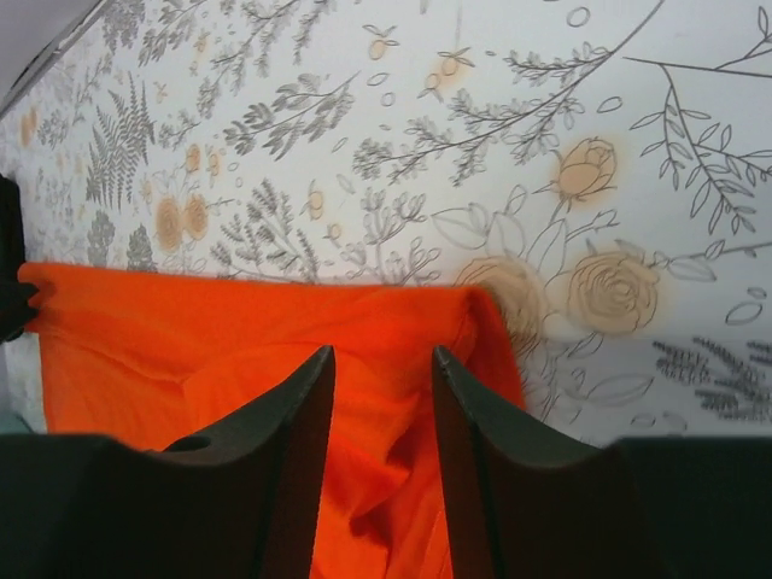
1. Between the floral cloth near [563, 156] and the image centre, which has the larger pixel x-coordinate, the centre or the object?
The object.
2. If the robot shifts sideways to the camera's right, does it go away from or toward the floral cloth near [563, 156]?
Toward.
